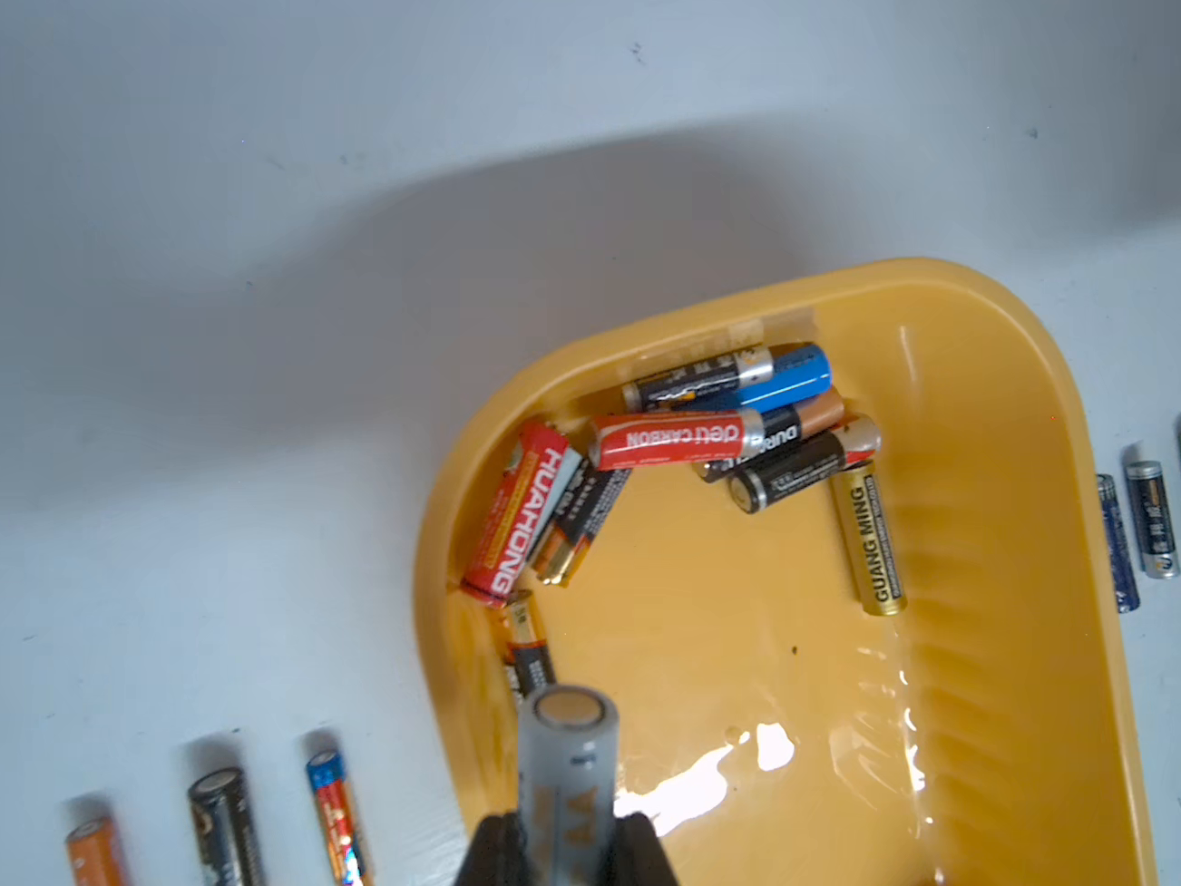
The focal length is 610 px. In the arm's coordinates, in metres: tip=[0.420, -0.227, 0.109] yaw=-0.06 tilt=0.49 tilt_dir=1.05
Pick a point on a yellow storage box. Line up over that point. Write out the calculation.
Yellow storage box: at (1044, 450)
Where the gripper would land: (569, 837)
Offset right in the image ≈ 0.129 m
Offset up in the image ≈ 0.058 m
Image right, in the arm's axes = (cos(yaw), sin(yaw)) = (cos(-0.06), sin(-0.06)) = (0.998, -0.060)
Image up, in the arm's axes = (-sin(yaw), cos(yaw)) = (0.060, 0.998)
Move = offset right * image right + offset up * image up = 0.129 * (0.998, -0.060) + 0.058 * (0.060, 0.998) = (0.132, 0.050) m
Target = tip + move = (0.420, -0.227) + (0.132, 0.050) = (0.552, -0.177) m
Distance to move = sqrt(0.132^2 + 0.050^2) = 0.141 m
Lined up already (within 0.02 m)? 0.141 >= 0.02, so no
